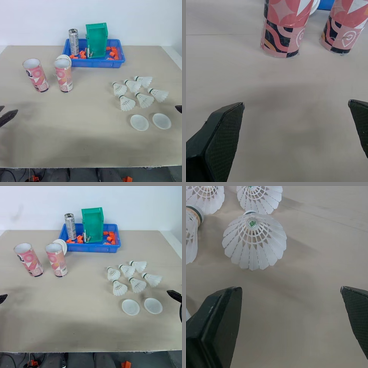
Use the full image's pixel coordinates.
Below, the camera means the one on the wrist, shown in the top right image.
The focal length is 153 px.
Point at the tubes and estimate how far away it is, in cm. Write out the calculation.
Location: (283, 28)
Edge pixels: (263, 25), (304, 29)
Span in the image = sqrt((304 - 263)^2 + (29 - 25)^2) = 41 px
Actual span: about 6.0 cm
Depth = focal length * actual span / span in the image = 153 * 6.0 / 41 = 22.4 cm
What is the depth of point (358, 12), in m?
0.234
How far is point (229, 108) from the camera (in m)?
0.085
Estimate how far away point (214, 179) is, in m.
0.061
